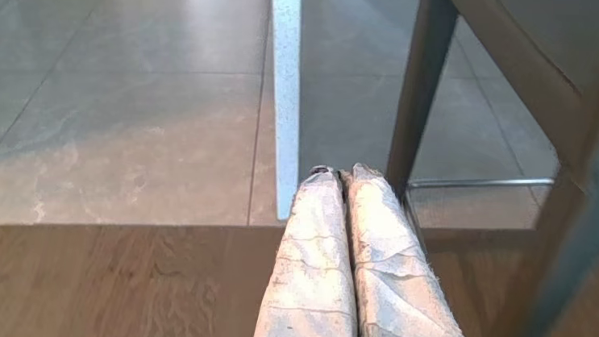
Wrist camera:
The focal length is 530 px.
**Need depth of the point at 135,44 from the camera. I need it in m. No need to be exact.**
1.6 m

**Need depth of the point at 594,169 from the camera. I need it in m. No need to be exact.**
0.3 m

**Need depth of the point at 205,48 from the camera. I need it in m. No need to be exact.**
1.6 m

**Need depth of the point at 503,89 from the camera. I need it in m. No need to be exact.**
1.5 m

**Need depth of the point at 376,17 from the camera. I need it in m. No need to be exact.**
1.8 m

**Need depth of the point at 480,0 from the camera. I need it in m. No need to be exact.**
0.5 m

